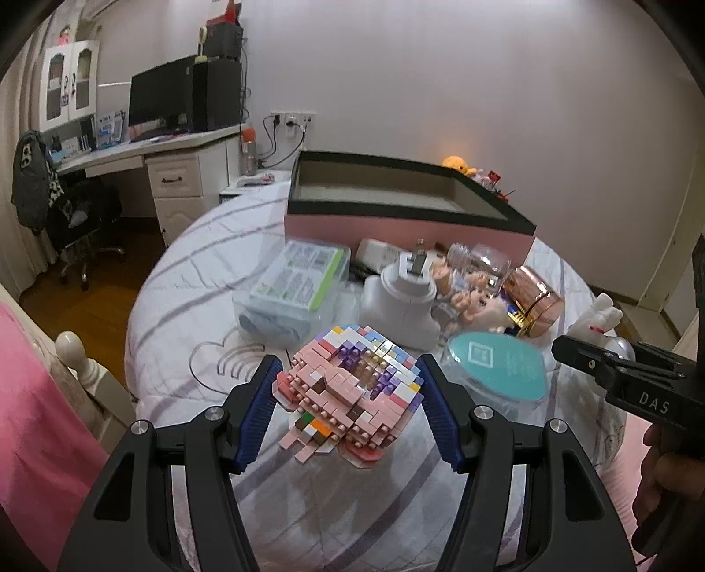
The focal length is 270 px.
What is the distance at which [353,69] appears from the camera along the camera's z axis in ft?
3.393

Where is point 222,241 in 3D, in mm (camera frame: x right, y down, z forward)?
(-127, -50, 256)

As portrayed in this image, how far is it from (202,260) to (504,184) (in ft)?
5.376

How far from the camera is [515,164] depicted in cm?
123.2

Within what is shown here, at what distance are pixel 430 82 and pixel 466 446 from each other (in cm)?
152.0

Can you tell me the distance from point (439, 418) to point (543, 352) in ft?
0.561

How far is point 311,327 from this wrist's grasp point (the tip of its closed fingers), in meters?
0.034

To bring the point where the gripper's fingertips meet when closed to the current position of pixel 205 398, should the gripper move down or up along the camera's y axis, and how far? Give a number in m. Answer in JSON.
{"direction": "down", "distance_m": 0.027}

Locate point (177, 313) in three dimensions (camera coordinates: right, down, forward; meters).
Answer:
(-0.126, 0.018, 0.174)

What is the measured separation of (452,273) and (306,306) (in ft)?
0.377

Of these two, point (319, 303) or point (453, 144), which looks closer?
point (319, 303)

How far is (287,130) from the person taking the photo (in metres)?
1.252

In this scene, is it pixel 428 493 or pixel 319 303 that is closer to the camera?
pixel 428 493

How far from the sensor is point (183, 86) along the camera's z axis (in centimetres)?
94.1

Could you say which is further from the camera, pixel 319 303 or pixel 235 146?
pixel 235 146

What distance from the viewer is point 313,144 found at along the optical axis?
1306 mm

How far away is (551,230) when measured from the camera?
143.0 centimetres

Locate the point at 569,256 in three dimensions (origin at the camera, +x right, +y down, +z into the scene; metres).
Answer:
(1.680, -0.246, 1.517)

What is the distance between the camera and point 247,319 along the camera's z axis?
158mm

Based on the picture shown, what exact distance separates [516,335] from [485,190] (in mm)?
255

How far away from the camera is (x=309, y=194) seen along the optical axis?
37.8cm

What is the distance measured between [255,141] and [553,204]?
1.853m

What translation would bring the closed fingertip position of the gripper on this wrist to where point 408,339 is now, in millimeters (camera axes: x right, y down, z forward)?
(41, -3, 39)

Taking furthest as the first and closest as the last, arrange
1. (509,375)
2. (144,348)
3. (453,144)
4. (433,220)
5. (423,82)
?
1. (453,144)
2. (423,82)
3. (433,220)
4. (144,348)
5. (509,375)

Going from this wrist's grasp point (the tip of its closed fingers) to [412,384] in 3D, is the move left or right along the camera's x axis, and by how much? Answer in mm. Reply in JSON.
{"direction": "right", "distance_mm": 25}

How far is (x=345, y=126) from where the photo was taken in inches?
48.69

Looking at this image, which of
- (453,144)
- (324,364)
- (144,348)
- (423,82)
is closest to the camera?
(324,364)
